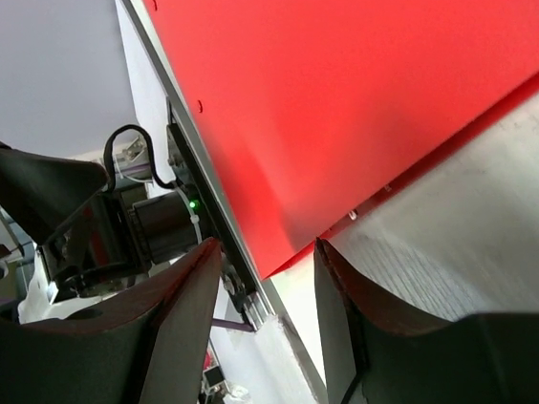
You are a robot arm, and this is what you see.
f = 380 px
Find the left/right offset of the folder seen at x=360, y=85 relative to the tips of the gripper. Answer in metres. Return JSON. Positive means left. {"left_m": -0.029}
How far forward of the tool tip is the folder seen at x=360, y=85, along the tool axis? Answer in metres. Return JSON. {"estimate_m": 0.016}
